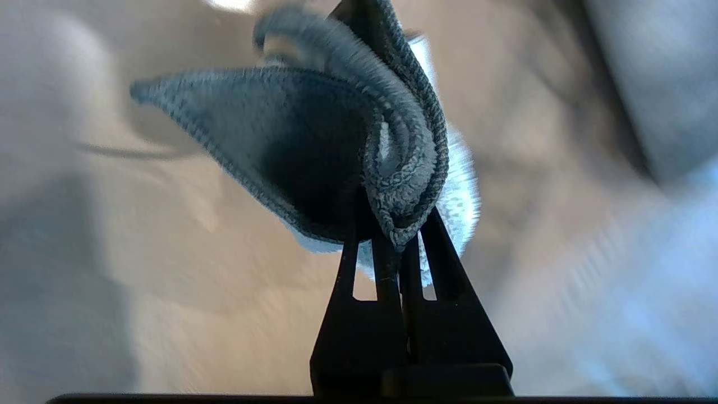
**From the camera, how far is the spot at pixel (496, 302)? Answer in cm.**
48.8 cm

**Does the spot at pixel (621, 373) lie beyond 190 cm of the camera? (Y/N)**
N

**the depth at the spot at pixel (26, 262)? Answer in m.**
0.270 m

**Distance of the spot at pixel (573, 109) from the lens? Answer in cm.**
34.0 cm

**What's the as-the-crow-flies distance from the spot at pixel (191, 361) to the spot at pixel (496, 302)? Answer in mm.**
376 mm

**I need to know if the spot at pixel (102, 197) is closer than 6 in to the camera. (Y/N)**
N

